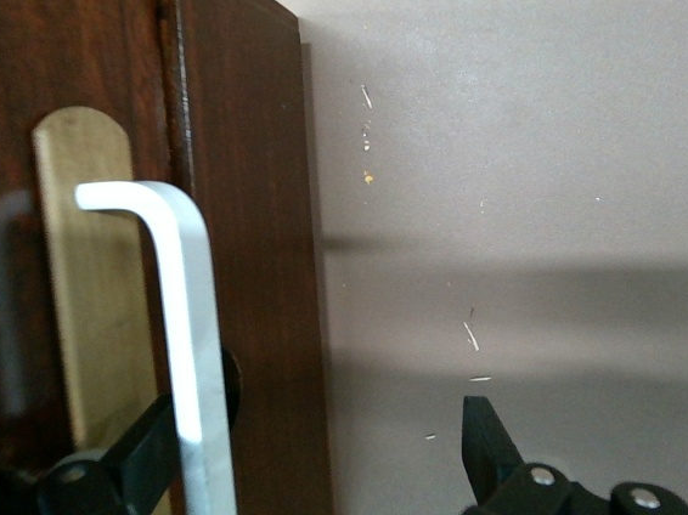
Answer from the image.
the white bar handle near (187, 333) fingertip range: 65 millimetres
